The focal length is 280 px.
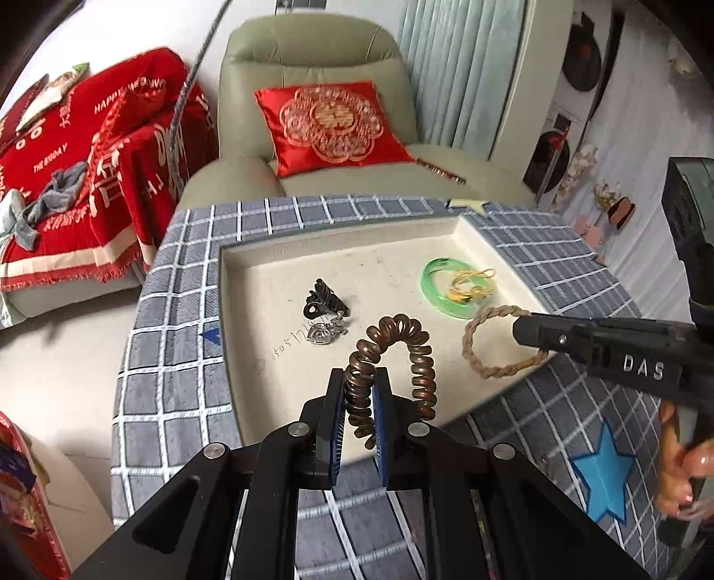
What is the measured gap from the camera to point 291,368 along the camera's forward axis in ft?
0.656

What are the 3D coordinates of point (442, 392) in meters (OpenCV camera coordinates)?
(0.065, 0.069, 0.201)

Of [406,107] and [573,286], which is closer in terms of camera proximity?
[573,286]

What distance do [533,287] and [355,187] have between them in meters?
0.462

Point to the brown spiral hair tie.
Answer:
(393, 357)

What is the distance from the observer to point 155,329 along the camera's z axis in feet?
0.663

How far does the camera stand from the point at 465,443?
0.583ft

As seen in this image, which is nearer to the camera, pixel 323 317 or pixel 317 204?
pixel 323 317

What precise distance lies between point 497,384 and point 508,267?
138 mm

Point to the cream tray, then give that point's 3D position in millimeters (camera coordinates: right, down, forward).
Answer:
(250, 312), at (-96, 7, 229)

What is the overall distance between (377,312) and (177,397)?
0.186m

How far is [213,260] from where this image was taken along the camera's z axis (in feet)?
0.895

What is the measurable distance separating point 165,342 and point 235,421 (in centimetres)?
12.1

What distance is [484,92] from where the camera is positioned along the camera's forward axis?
0.703m

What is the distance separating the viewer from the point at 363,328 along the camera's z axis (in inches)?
9.11

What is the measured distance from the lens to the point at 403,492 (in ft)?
0.498

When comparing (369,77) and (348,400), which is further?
(369,77)

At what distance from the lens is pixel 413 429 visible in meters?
0.077

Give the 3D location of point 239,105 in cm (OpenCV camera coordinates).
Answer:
(-40.1, -66.6, 67.5)
